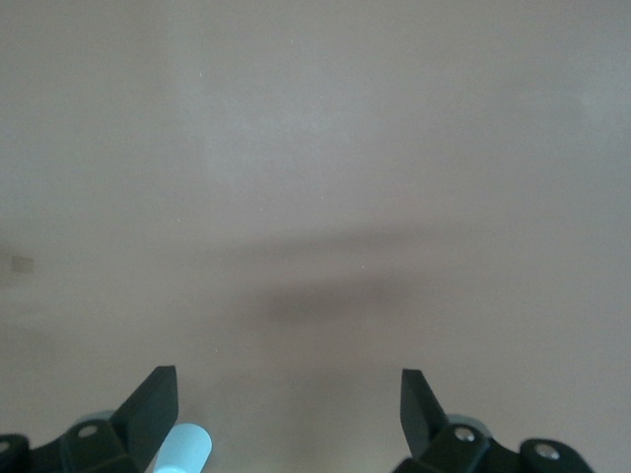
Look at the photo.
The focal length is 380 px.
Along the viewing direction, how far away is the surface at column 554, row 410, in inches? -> approx. 24in
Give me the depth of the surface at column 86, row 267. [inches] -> approx. 22in
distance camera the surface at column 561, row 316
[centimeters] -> approx. 59cm
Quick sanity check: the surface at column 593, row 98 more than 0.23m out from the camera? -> yes
